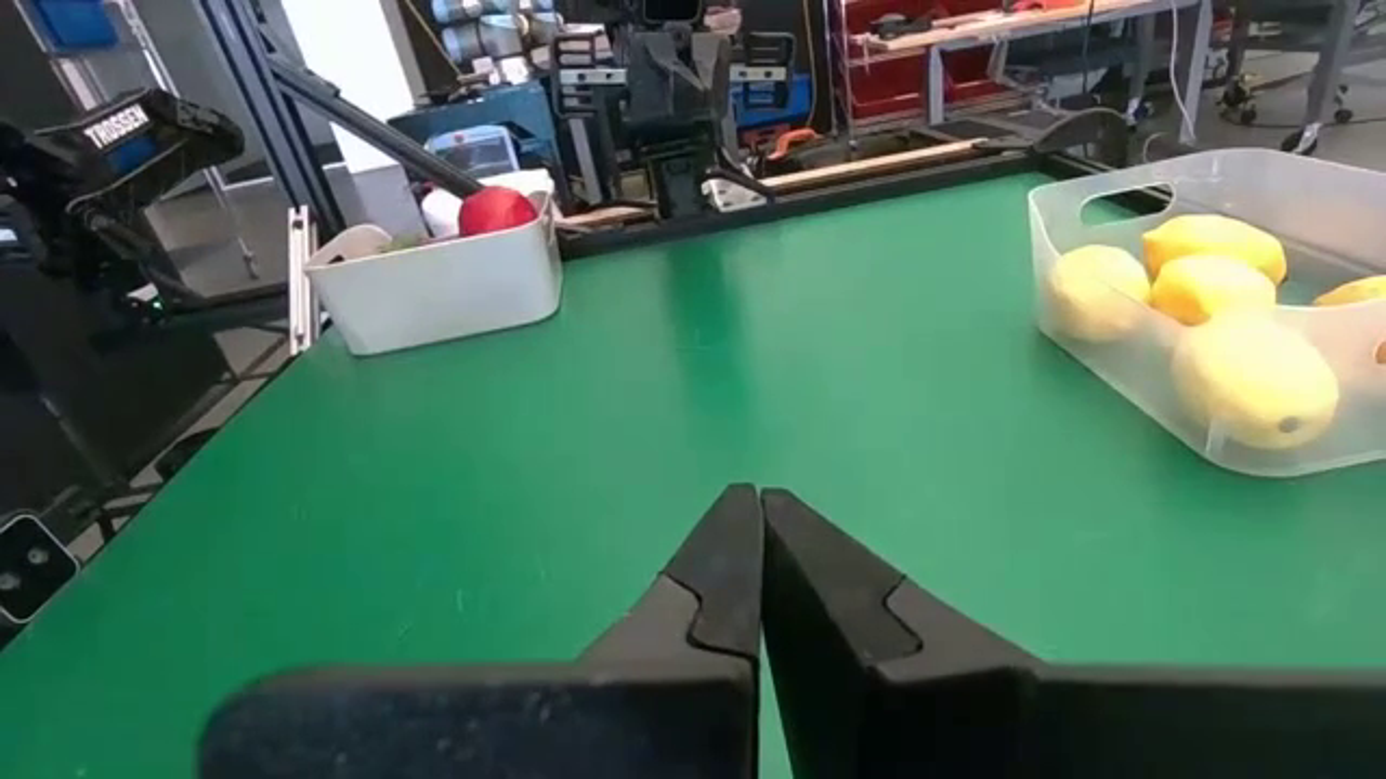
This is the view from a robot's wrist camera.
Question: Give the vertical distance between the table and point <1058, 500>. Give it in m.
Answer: 0.000 m

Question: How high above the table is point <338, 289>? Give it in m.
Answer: 0.059 m

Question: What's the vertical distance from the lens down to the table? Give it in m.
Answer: 0.214 m

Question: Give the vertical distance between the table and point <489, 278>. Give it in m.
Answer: 0.044 m

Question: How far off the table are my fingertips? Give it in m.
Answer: 0.142 m

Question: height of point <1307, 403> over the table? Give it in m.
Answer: 0.040 m

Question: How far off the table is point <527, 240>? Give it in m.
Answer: 0.067 m

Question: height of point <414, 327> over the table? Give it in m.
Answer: 0.016 m

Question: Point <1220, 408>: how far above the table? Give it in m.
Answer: 0.032 m

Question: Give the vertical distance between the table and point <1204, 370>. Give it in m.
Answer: 0.045 m

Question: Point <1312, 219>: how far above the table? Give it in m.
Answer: 0.055 m

